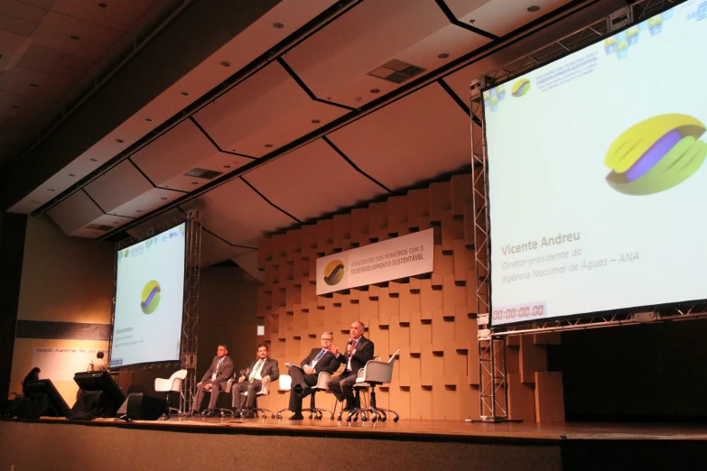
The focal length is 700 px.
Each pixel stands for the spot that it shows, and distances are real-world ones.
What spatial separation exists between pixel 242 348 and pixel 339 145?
719cm

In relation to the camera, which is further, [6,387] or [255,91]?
[6,387]

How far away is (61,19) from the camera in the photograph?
8023 mm

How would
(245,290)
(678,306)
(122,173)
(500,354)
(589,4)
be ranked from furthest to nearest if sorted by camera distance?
(245,290) → (122,173) → (500,354) → (589,4) → (678,306)

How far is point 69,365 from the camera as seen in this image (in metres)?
13.2

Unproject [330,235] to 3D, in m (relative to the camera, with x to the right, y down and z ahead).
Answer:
(-0.33, 0.01, 10.26)

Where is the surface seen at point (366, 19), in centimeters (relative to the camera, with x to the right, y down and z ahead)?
(11, -193, 629)

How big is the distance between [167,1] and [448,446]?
645 centimetres

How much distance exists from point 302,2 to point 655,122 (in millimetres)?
3053

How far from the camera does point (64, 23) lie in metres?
8.13

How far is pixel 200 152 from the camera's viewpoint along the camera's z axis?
30.0 ft

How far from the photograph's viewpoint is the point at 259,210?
10.8 metres

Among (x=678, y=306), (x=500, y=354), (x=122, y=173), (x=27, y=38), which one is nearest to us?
(x=678, y=306)

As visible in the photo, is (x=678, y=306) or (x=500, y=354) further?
(x=500, y=354)

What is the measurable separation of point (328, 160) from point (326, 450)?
5.76m

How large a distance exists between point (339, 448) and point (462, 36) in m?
3.99

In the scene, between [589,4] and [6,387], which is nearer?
[589,4]

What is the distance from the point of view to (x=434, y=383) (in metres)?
8.12

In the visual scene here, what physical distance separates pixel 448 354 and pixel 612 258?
128 inches

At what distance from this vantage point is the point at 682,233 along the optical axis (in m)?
4.65

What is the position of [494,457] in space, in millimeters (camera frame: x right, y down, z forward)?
(545, 858, 2721)

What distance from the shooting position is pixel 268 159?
30.5 feet

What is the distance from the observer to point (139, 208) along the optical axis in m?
11.7
